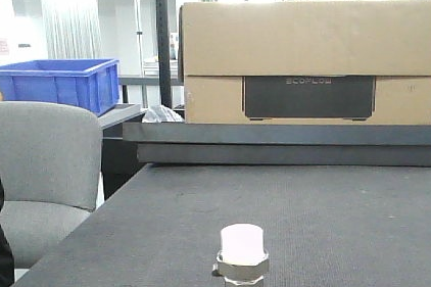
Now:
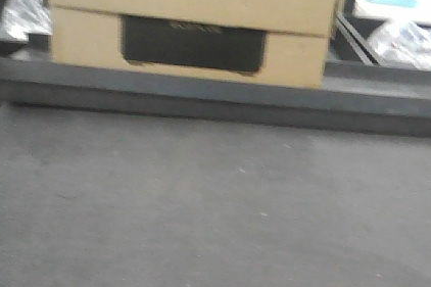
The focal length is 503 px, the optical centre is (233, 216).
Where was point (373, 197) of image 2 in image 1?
out of view
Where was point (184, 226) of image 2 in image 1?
[312, 225]
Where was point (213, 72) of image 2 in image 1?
[327, 120]
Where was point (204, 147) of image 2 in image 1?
[324, 180]
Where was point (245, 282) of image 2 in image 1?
[381, 258]
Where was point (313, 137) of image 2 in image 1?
out of view
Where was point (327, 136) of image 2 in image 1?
out of view
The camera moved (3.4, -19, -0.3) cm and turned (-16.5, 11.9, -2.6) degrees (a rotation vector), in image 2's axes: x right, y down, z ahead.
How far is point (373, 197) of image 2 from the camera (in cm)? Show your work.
In image 1: out of view, so can't triangulate
Depth by eye ≈ 77.0 cm
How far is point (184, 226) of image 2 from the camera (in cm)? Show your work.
In image 1: (312, 225)
Lens distortion: small
Without the rotation = (312, 225) rotated by (16.5, -11.9, 2.6) degrees = (210, 78)
Shift in y = 78 − 226 = -148 px
Pixels from centre = 78 − 216 = -138 px
Depth = (focal length × move down − pixels from centre × move ahead) / shift = (503 × (-19) − (-138) × (-0.3)) / (-148) = (-9557 − 41.4) / (-148) = -9598.4 / (-148) = 64.9 cm
